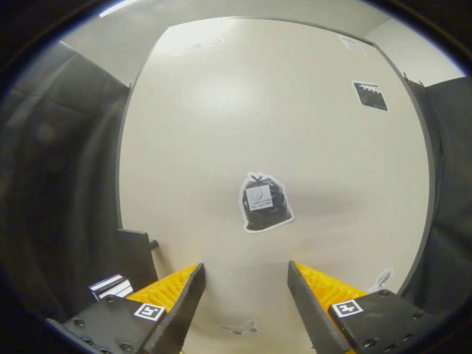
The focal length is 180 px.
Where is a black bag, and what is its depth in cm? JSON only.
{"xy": [264, 218], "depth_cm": 15.3}
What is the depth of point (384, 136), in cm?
15.0
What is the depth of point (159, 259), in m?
0.156
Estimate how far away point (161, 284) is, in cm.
10.2
